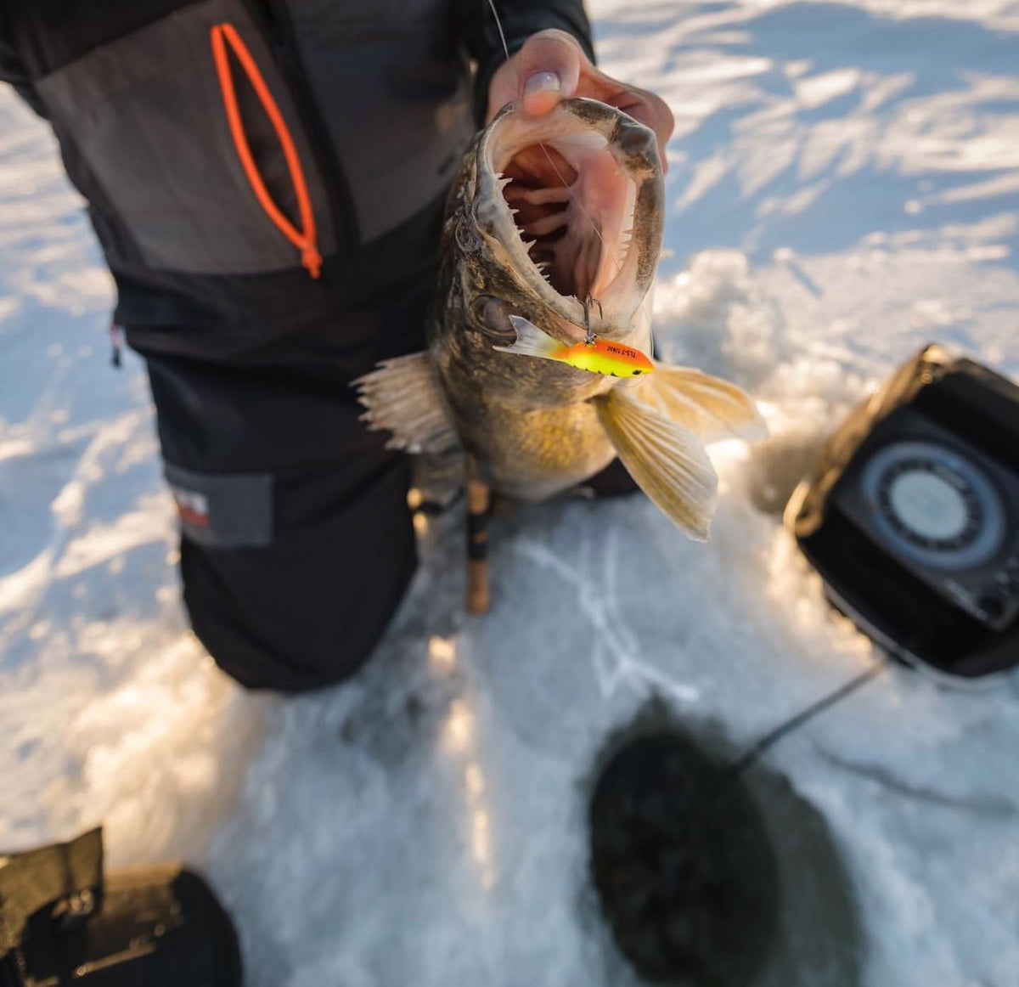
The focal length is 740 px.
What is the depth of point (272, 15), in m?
0.353
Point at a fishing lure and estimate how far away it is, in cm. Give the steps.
Position in the image: (579, 352)
Endpoints: (493, 347), (652, 368)
Size in pixels = √((652 - 493)² + (368 - 347)²) = 160 px
Actual size ≈ 5.3 cm
Depth = focal length · actual size / size in pixels = 740 · 5.3 / 160 = 24.5 cm
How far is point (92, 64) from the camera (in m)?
0.347
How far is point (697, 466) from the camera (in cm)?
31.2
